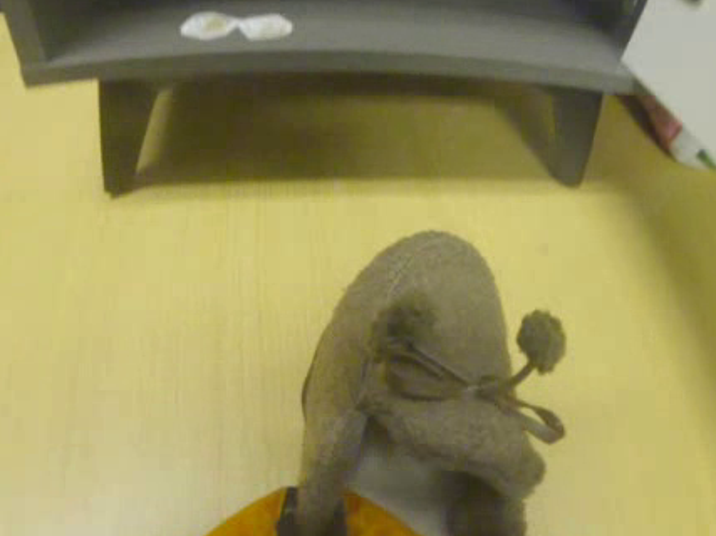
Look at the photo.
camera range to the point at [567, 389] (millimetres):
277
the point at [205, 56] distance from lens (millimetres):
240
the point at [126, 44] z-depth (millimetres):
240
